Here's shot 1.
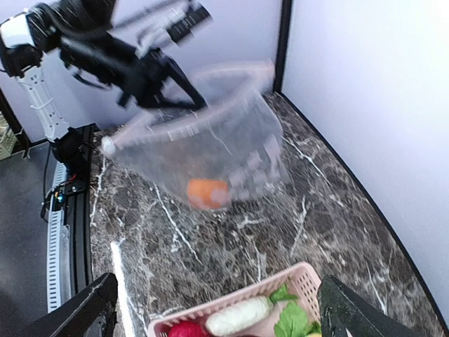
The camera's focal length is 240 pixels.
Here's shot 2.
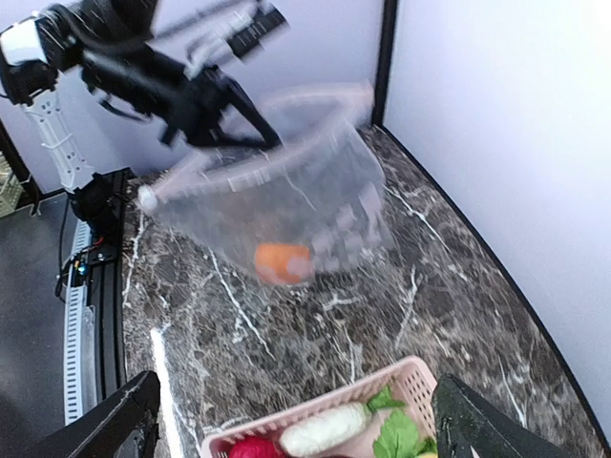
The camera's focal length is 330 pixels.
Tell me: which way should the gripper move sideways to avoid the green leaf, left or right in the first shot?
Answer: Left.
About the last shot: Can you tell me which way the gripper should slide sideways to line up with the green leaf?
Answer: Right.
